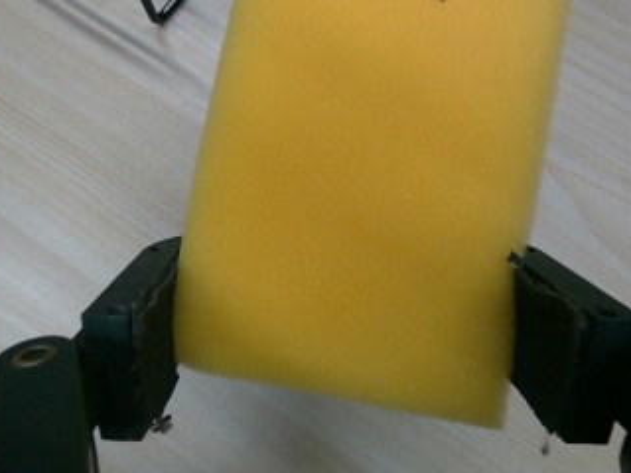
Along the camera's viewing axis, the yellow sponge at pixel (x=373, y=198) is 8.7 cm out.
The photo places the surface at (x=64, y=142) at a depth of 18.3 cm.
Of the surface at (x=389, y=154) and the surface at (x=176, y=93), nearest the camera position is the surface at (x=389, y=154).
